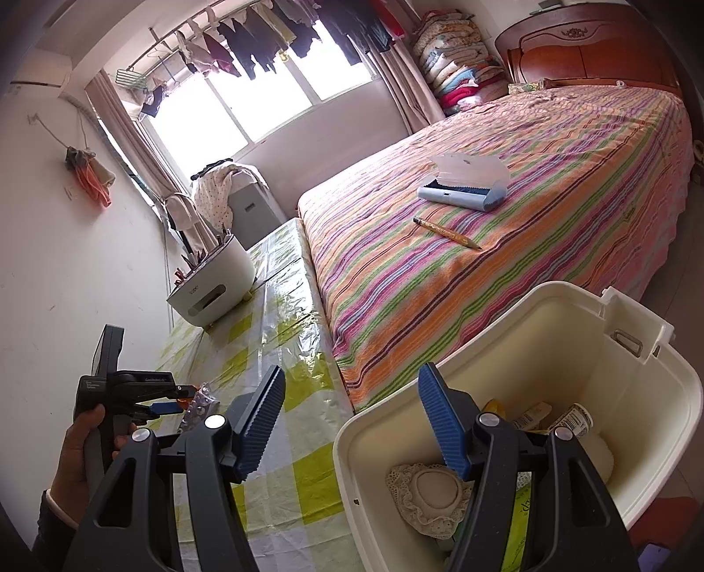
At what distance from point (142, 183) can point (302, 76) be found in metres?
1.890

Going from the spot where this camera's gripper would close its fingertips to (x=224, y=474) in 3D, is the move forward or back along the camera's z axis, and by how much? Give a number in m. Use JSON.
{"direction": "back", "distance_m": 0.069}

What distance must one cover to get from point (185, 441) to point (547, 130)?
0.782 meters

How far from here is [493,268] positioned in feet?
0.793

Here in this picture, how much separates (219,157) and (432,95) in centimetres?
217.4

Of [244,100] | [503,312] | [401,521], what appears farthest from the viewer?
[244,100]

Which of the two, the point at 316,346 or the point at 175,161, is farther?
the point at 175,161

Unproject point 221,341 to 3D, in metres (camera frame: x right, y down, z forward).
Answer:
(-0.242, 0.077, 0.457)

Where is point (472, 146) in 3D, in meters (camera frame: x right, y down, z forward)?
(0.311, -0.395, 0.566)

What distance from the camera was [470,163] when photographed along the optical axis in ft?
1.045

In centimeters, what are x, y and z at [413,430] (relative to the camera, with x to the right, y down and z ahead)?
(4.6, 9.7, 18.2)

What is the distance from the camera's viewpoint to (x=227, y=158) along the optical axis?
6.241 feet

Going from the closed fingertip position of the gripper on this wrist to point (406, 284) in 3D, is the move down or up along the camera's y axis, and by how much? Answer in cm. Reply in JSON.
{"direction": "up", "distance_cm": 5.2}

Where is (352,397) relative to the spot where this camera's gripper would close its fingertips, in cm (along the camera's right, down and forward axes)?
(-0.1, 5.9, 12.2)

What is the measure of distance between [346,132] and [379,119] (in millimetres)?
380

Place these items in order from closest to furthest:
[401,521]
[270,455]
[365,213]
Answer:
[401,521]
[270,455]
[365,213]

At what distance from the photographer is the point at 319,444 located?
18.5 cm

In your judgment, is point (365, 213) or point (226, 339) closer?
point (226, 339)

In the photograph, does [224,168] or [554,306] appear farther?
[224,168]

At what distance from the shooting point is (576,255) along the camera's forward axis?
0.253 m

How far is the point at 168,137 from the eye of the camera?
1885 mm

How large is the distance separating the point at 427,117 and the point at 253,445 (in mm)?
2885

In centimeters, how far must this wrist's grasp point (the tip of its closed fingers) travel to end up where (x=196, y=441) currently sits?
8.2

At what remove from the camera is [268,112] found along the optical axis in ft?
6.957

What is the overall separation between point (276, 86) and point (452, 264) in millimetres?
2855

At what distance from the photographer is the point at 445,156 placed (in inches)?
14.32

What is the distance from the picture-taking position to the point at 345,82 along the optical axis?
2.135m
